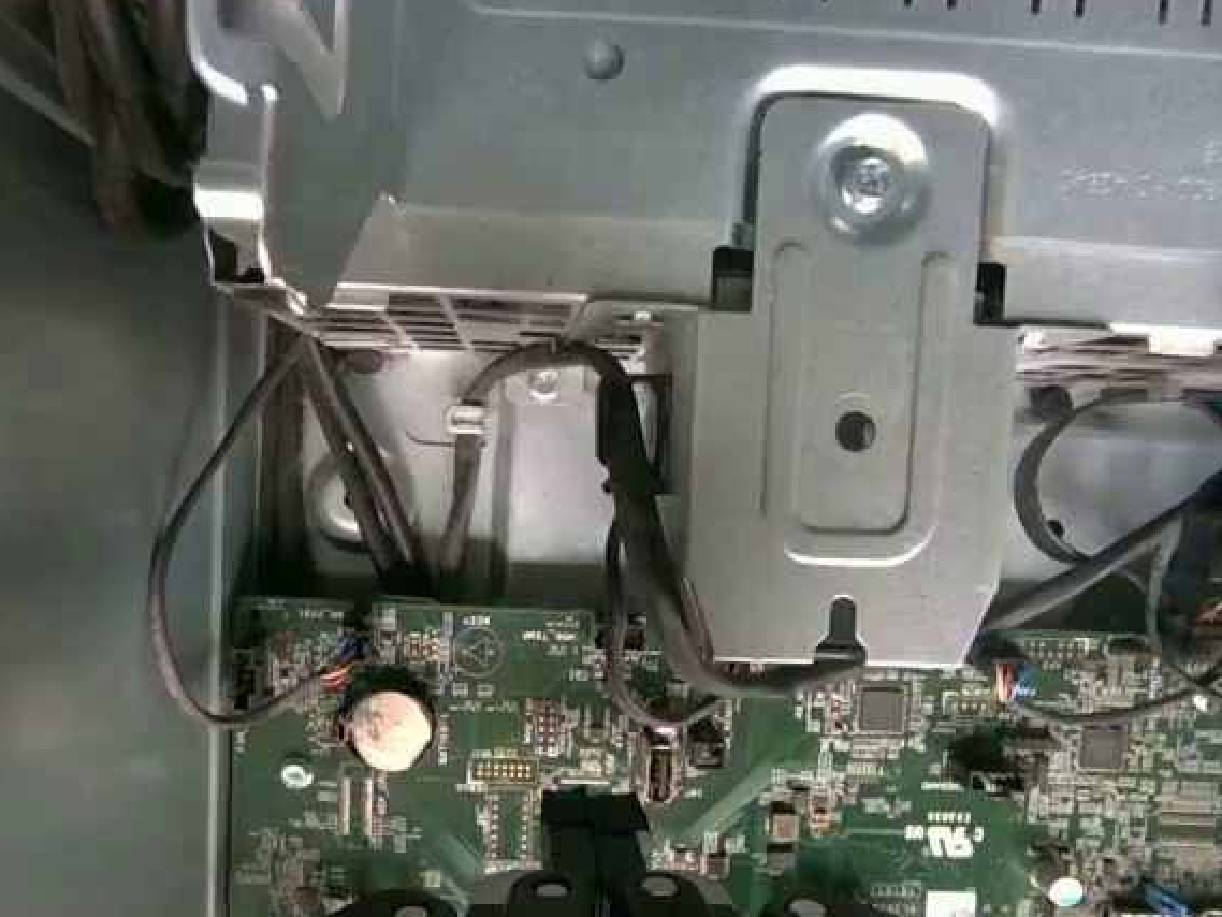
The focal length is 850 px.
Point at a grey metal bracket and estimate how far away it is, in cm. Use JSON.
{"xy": [847, 406], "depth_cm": 12.7}
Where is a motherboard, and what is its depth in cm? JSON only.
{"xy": [894, 791], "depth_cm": 21.7}
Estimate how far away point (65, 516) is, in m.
0.14
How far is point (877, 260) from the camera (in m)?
0.13
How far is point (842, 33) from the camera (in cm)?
12.4
